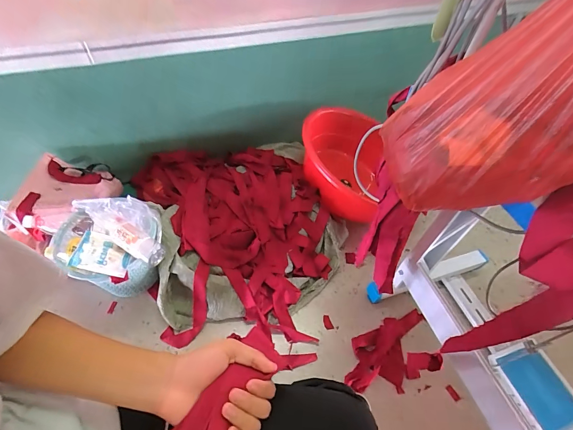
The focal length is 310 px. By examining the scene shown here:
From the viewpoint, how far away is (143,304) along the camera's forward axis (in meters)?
1.03

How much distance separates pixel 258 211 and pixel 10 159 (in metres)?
0.84

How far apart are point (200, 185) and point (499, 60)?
97.6cm

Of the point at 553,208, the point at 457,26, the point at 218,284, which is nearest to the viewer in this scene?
the point at 553,208

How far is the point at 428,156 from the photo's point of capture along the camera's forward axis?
0.41 metres

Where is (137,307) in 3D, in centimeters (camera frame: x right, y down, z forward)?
(-48.9, 30.5, 102.9)

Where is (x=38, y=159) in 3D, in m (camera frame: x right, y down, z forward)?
(-0.839, -0.187, 1.059)

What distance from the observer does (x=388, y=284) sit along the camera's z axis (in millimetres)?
888

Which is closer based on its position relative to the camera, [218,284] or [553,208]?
[553,208]

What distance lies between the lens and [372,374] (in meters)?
0.94

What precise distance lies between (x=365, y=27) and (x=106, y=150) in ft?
3.58

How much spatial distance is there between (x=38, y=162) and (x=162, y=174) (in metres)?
0.39

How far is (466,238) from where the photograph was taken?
1.35 metres

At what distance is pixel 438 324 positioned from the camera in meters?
0.91

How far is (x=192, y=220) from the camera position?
1.06 m

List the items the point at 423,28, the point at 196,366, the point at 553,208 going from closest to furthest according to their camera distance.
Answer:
the point at 196,366 < the point at 553,208 < the point at 423,28

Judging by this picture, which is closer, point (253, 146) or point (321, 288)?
point (321, 288)

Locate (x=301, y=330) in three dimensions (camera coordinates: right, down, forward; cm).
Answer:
(4.9, 37.8, 102.2)

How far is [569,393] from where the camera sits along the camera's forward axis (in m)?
0.86

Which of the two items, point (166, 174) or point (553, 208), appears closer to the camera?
point (553, 208)

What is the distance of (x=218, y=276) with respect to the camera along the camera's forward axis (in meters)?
1.02

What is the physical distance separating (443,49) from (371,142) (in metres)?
0.70

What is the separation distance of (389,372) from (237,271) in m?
0.56
